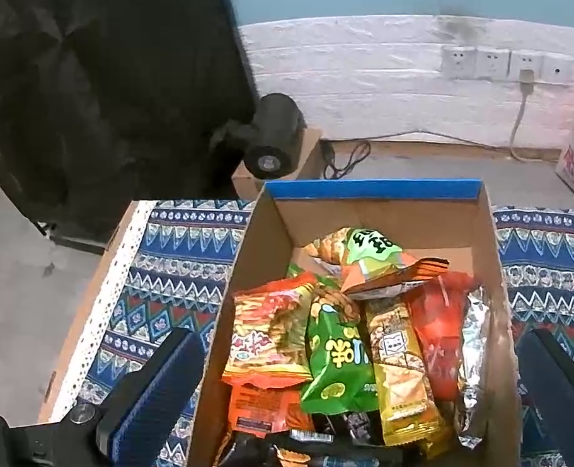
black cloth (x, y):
[66, 47]
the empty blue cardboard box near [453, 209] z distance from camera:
Empty blue cardboard box not found.
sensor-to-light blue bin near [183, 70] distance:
Light blue bin not visible.
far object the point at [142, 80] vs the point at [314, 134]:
The point at [314, 134].
